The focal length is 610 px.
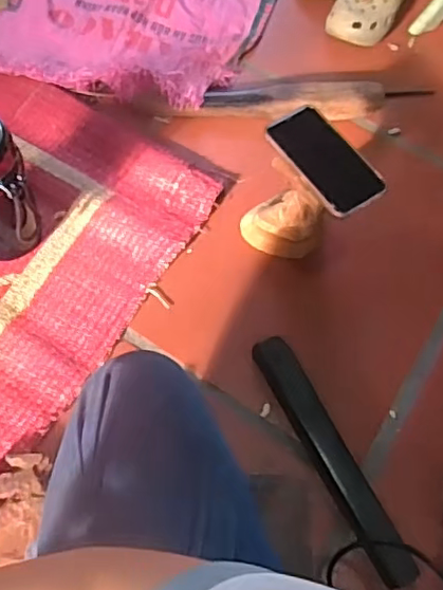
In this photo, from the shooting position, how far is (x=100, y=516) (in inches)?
19.62

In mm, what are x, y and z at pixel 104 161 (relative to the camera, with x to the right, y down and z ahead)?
(-181, -206, 910)

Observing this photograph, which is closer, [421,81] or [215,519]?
[215,519]

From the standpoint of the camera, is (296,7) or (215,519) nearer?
(215,519)

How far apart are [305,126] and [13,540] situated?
55.5 centimetres

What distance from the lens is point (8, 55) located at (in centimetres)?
95.5

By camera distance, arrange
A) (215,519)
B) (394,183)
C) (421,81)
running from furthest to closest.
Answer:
(421,81)
(394,183)
(215,519)

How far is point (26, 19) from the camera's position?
3.266ft

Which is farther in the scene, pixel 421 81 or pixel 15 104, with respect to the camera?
pixel 421 81

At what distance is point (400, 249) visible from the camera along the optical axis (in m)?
0.84

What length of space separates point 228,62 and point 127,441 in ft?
2.30

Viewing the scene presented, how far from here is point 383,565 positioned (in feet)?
2.24

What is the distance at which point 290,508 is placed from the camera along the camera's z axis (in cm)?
62.8

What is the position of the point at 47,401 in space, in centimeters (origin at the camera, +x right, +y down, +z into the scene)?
(-21.6, 13.0, 73.9)

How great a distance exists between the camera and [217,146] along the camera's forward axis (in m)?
0.92

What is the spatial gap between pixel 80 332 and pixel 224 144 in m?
0.37

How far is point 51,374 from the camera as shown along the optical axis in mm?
752

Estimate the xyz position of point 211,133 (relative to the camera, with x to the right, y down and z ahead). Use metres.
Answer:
(-0.016, -0.250, 0.925)

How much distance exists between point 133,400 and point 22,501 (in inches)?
8.11

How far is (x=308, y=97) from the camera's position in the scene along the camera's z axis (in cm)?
92.0

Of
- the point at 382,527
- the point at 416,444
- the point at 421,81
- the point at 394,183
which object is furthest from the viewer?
the point at 421,81

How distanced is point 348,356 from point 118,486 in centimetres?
39.6

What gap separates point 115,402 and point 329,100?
2.019 ft
